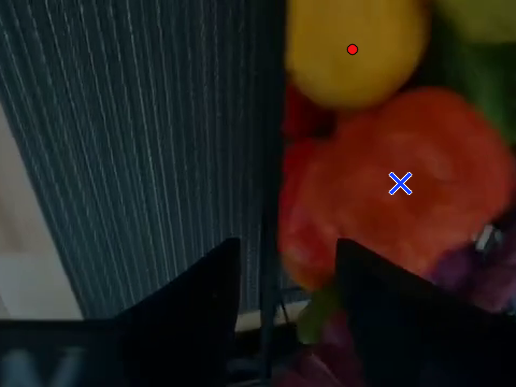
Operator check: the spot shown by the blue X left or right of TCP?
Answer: Right, judging by the image.
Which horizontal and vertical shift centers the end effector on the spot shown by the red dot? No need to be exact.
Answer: Adjust 0.02 meters right and 0.06 meters up.
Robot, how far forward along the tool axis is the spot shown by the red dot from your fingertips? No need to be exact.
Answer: Approximately 0.04 meters.
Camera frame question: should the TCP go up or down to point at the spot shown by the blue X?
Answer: That's a move up.
